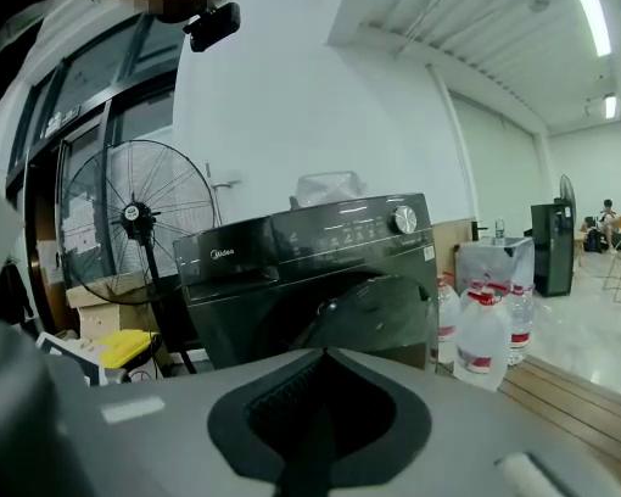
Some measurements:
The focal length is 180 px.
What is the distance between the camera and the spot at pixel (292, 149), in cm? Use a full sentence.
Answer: From the look of it, the spot at pixel (292, 149) is 108.4 centimeters from the camera.
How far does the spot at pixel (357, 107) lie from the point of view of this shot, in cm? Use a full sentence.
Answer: The depth at the spot at pixel (357, 107) is 114.6 centimeters.
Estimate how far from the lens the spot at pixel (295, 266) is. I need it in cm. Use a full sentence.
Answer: The camera sees the spot at pixel (295, 266) at a depth of 34.7 centimeters.
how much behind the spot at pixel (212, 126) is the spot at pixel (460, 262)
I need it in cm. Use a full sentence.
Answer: The range offset of the spot at pixel (460, 262) beyond the spot at pixel (212, 126) is 20.4 centimeters.
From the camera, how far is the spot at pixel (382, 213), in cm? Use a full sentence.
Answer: The z-distance from the camera to the spot at pixel (382, 213) is 38.1 centimeters.
